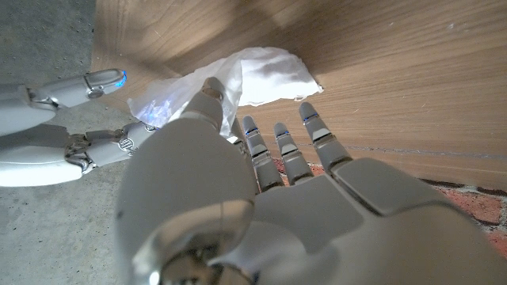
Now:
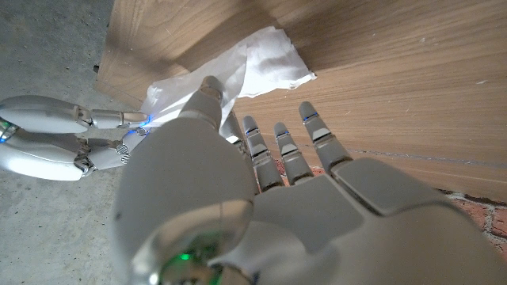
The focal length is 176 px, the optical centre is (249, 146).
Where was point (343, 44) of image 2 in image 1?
[354, 37]
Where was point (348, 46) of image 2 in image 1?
[360, 38]
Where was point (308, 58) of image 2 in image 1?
[313, 55]
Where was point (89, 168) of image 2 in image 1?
moved
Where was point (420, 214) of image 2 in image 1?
on the gripper
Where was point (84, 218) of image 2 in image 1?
[85, 229]
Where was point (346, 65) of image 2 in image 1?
[357, 60]
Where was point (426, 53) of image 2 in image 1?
[453, 42]
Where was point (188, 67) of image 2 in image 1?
[182, 71]
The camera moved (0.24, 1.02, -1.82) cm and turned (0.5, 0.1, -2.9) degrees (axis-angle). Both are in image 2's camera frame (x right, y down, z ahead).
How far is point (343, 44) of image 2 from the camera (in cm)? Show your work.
In image 1: (354, 37)
Lens distortion: small, but non-square pixels can throw off triangulation
Depth by eye: about 15.7 cm
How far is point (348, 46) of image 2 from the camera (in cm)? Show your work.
In image 1: (360, 38)
Lens distortion: small, but non-square pixels can throw off triangulation
Depth by eye: about 15.7 cm
